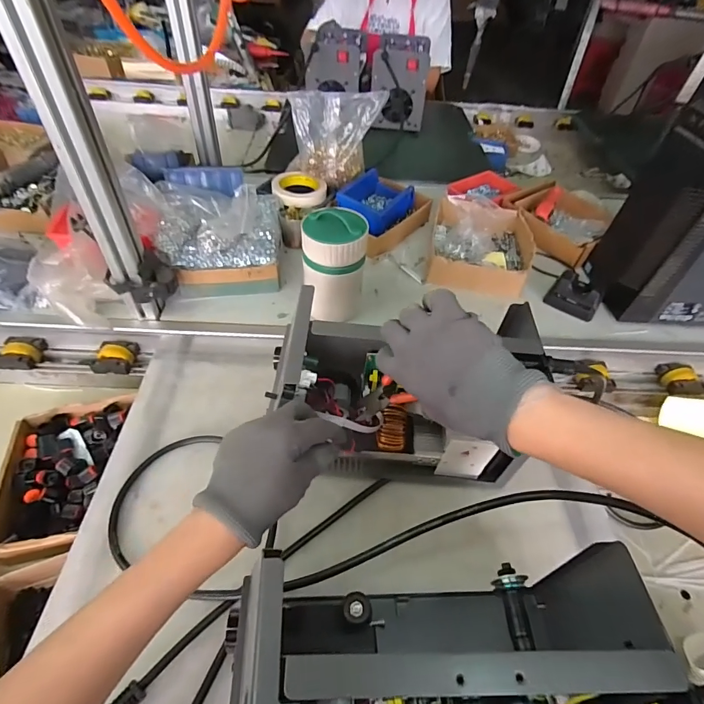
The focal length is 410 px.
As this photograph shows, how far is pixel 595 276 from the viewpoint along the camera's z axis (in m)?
0.776

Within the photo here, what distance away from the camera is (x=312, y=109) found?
77.4 centimetres

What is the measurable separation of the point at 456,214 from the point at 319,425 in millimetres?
671

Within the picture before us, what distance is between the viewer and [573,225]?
871mm

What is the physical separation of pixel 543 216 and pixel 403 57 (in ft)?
2.050

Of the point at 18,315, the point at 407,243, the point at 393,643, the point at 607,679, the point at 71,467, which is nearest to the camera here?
the point at 607,679

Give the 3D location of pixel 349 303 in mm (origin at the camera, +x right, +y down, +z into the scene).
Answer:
(-5, -77, 638)

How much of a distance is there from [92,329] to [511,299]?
2.260 feet

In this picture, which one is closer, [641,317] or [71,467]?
[71,467]

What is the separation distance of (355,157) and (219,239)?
0.387 m

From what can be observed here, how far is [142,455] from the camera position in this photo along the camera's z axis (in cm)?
50.0

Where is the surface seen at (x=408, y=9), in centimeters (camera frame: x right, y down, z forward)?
(19.9, -121.3, 143.9)

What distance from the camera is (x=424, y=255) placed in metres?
0.816

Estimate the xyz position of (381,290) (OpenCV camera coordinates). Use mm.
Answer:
(53, -111, 736)

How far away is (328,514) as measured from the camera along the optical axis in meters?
0.467

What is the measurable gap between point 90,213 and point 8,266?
210mm

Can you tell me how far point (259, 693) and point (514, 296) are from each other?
0.679 m

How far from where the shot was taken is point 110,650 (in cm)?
24.5

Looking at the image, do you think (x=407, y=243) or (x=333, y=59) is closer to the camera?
(x=407, y=243)

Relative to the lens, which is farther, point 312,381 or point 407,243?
point 407,243

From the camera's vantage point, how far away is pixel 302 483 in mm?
324

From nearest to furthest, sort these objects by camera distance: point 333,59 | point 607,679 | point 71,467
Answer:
point 607,679 < point 71,467 < point 333,59

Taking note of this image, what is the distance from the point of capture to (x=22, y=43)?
0.375m
